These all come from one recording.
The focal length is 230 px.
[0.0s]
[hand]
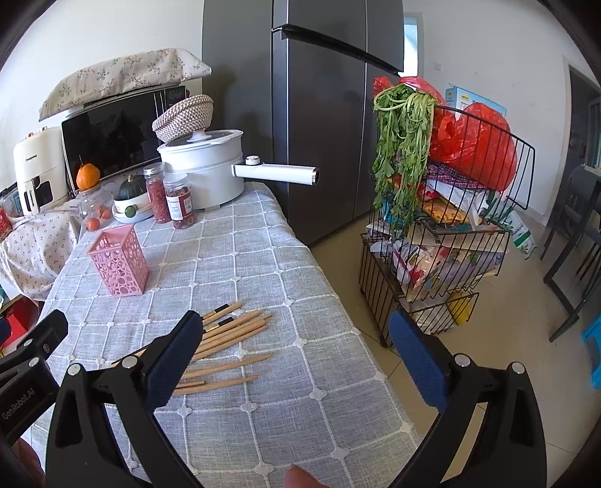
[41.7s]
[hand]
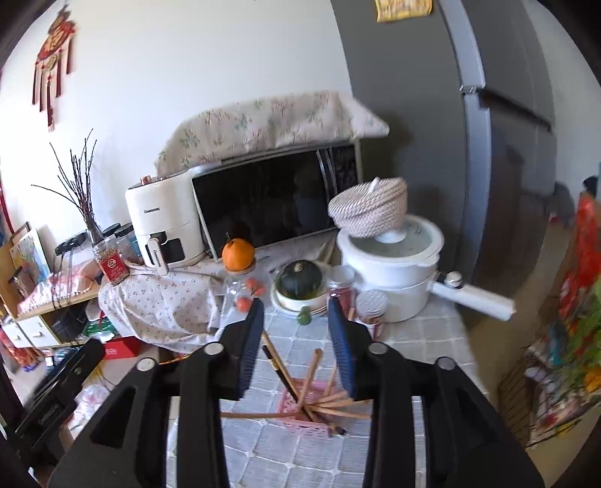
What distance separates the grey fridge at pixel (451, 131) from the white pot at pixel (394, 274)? approx 39.2 centimeters
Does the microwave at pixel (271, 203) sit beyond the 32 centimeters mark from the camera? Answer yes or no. yes
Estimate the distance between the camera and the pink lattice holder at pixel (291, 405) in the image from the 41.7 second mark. Roughly 28.8 centimeters.
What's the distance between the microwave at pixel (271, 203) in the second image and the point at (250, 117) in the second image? Best guess: 23.5 centimeters.
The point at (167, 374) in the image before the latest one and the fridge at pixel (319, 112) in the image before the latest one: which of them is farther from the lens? The fridge at pixel (319, 112) in the image before the latest one is further away.
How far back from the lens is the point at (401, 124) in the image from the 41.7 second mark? 59.5 centimeters.
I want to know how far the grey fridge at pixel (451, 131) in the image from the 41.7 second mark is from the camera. 42.4 centimeters from the camera.
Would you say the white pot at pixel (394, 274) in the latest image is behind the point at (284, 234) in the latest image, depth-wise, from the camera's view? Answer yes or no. no
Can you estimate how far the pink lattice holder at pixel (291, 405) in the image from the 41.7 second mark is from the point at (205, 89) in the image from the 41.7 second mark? roughly 98.9 centimeters
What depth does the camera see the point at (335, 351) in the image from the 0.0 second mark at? It's about 25.3 centimeters away.
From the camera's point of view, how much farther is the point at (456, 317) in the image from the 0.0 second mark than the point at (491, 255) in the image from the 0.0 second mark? 13.4 centimeters more distance.
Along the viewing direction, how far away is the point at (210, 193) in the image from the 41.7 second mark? Estimated at 55.3 centimeters.
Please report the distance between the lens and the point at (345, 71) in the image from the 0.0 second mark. It's about 62.9 centimeters away.
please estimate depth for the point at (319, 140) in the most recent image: Close to 54.5 centimeters.
